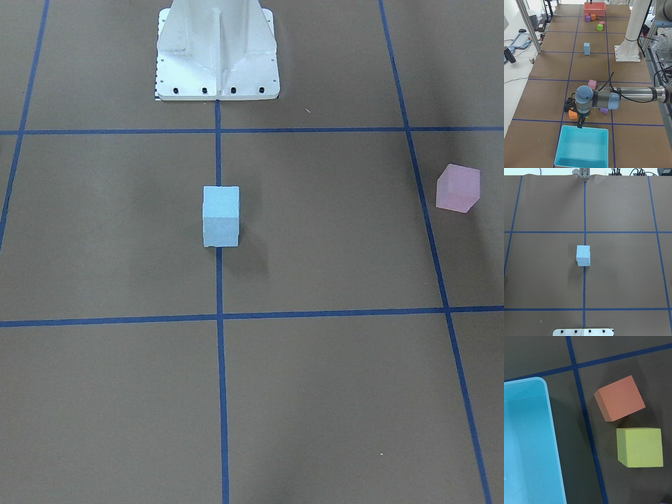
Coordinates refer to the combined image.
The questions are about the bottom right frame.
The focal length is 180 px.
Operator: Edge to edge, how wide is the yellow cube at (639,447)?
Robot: approx. 78 mm
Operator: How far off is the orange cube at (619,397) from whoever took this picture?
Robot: approx. 305 mm
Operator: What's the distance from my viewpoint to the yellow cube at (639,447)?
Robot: approx. 300 mm
